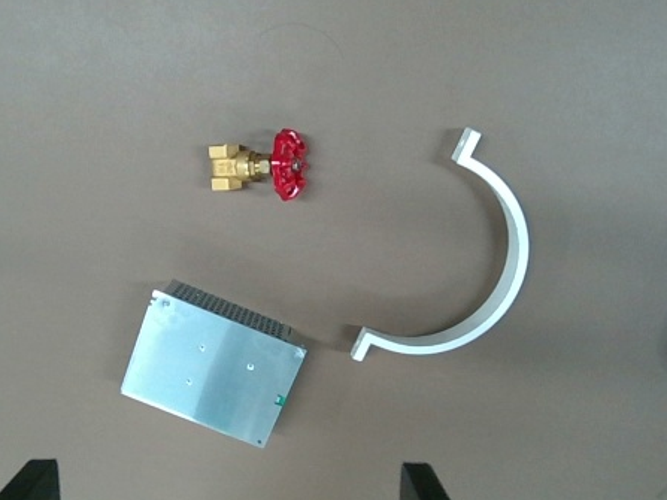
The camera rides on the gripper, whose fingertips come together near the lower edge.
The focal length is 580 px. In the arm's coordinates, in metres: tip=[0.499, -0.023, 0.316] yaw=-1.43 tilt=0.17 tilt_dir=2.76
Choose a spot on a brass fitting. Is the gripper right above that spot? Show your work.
Brass fitting: pixel (236, 164)
Where the gripper would land: (287, 257)
Error right in the picture: about -0.036 m
Error up in the picture: about 0.077 m
Picture right, in the arm's axes = (cos(yaw), sin(yaw)) = (cos(-1.43), sin(-1.43)) = (0.140, -0.990)
Picture up, in the arm's axes = (-sin(yaw), cos(yaw)) = (0.990, 0.140)
Move = error right * picture right + error up * picture up = -0.036 * (0.140, -0.990) + 0.077 * (0.990, 0.140) = (0.071, 0.046) m
Target = tip + move = (0.499, -0.023) + (0.071, 0.046) = (0.570, 0.023) m
Length of the move = sqrt(0.071^2 + 0.046^2) = 0.085 m
Lined up (within 0.02 m)? 0.085 >= 0.02, so no
